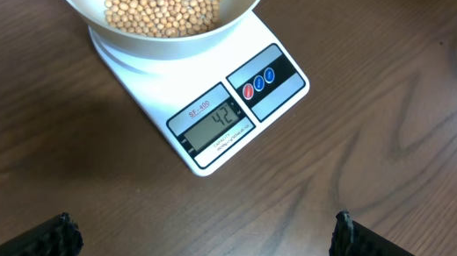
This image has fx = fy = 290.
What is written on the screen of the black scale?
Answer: The scale is white, and its screen reads 42.
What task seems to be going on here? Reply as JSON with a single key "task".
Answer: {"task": "weighing the contents of a bowl"}
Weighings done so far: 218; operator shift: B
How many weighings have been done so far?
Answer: 218 weighings
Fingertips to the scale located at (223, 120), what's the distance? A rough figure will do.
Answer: Roughly 18 centimeters.
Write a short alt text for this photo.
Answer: A white bowl of small round tan grains or beads sits on a digital scale on a dark wooden surface.
